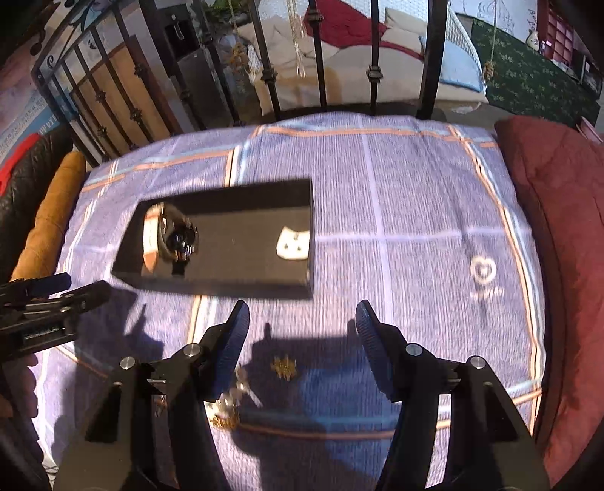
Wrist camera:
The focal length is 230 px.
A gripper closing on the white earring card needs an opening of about 2.8 centimeters.
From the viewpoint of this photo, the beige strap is 16.9 centimeters away.
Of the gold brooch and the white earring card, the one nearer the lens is the gold brooch.
